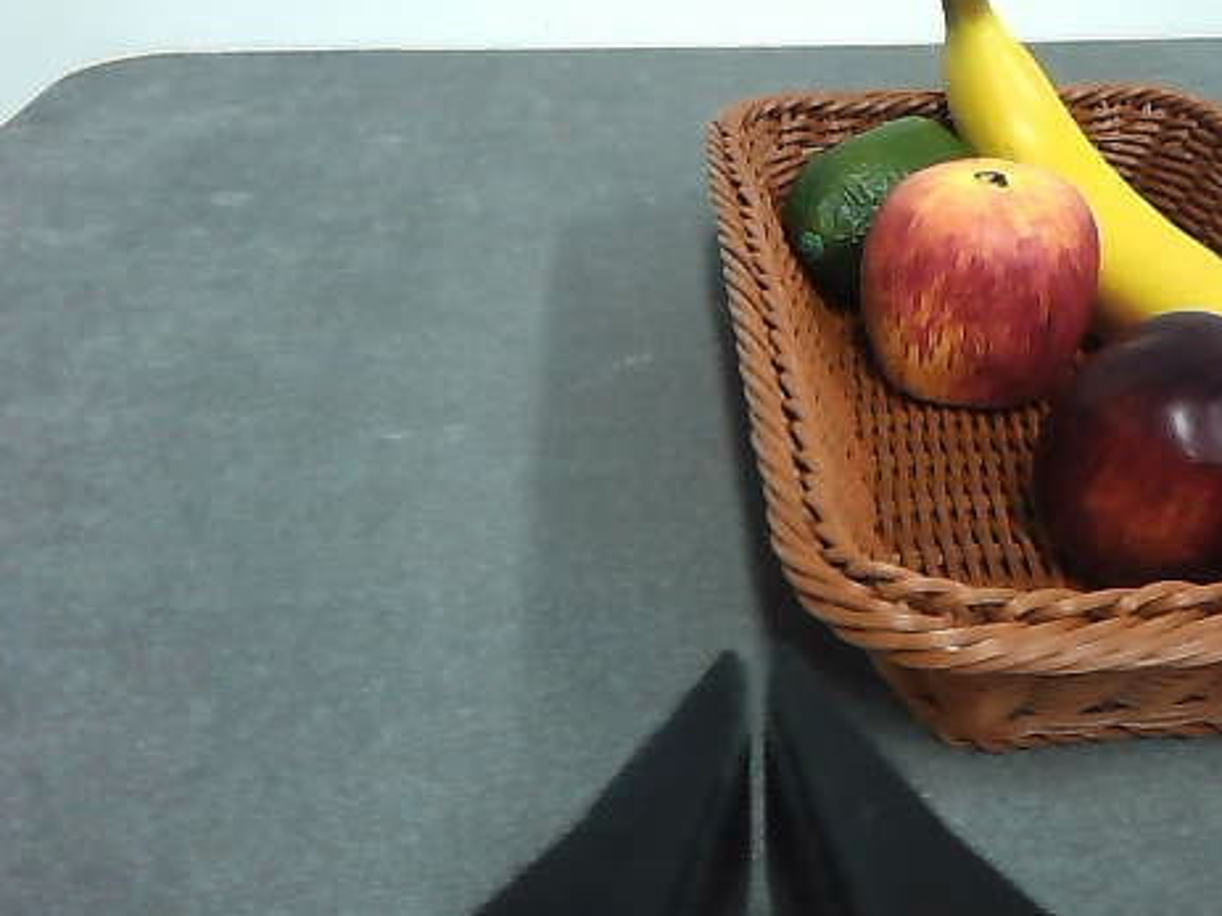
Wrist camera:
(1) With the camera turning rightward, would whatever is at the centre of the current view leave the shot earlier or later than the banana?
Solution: earlier
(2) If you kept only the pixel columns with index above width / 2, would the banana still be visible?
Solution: yes
